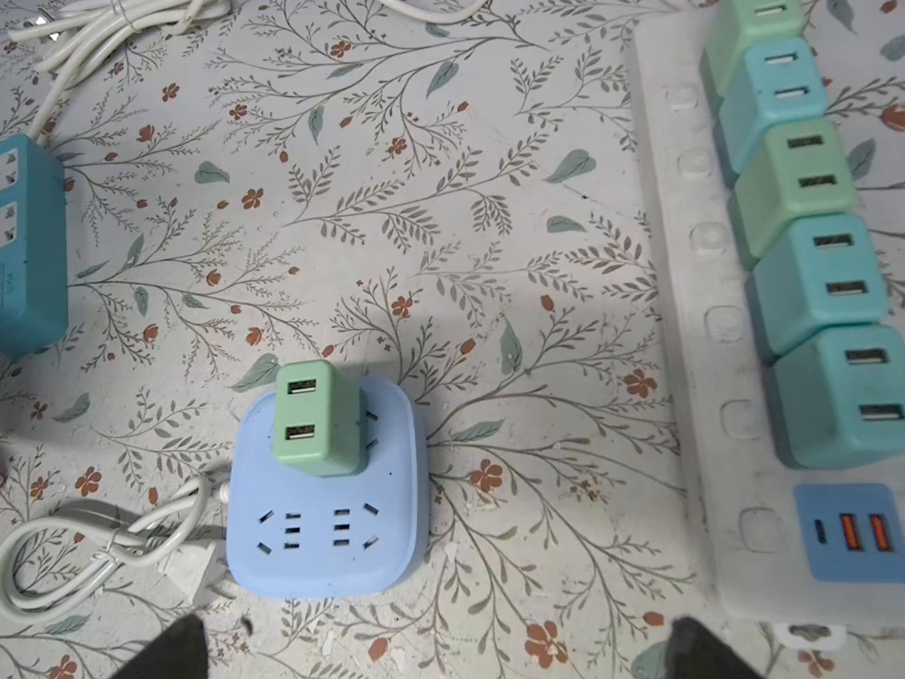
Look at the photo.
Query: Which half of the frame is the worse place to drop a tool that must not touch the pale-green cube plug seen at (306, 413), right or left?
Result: Left
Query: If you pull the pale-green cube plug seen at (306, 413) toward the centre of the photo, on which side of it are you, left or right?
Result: Right
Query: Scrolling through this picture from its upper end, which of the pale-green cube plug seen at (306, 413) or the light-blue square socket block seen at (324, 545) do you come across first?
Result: The pale-green cube plug
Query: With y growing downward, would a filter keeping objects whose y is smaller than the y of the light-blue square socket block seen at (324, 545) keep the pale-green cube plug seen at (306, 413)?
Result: Yes
